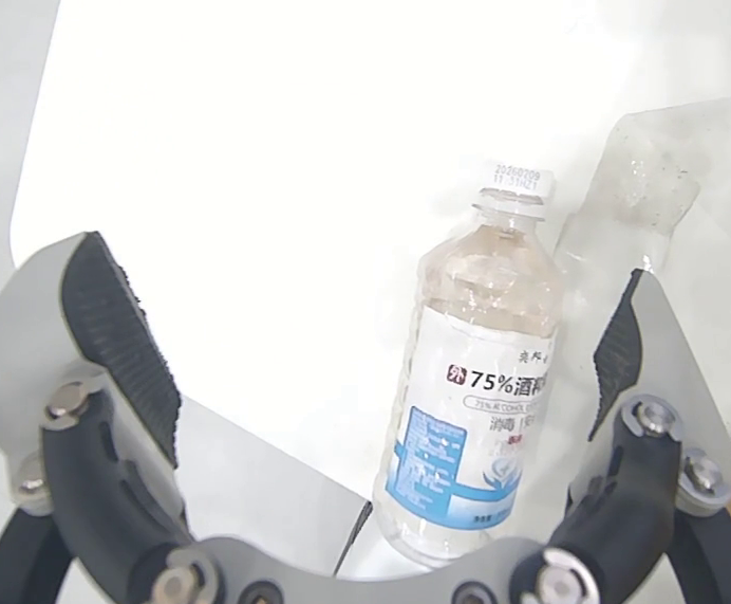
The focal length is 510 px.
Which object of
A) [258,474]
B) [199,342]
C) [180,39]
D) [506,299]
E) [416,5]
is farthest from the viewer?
[258,474]

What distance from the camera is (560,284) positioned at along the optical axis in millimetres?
213

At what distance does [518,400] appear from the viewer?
0.209 m

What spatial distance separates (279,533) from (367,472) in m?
0.899

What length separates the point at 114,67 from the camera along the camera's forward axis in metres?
0.276

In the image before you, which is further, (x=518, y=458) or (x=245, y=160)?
(x=245, y=160)

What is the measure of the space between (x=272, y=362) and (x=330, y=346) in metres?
0.039

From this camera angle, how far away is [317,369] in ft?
0.967

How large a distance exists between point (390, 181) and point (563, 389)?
13.8cm

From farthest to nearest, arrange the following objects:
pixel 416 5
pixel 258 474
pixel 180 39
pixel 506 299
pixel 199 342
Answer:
pixel 258 474, pixel 199 342, pixel 180 39, pixel 416 5, pixel 506 299

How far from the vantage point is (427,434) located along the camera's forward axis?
0.714 ft

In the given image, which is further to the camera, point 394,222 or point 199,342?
point 199,342

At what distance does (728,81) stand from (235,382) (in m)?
0.297

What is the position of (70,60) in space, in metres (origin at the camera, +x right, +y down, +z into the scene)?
(-0.175, -0.141, 0.282)

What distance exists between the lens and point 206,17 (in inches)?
9.98

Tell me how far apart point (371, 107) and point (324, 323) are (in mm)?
119

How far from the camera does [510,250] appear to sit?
20.2cm

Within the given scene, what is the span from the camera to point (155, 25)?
0.860ft

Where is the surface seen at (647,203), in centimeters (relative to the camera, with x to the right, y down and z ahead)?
(13.0, -4.5, 22.6)

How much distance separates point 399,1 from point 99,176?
0.203 metres

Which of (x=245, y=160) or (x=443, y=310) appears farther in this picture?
(x=245, y=160)

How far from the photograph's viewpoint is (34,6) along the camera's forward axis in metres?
0.931

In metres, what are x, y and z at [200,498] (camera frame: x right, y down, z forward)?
(-0.359, 0.426, 1.137)
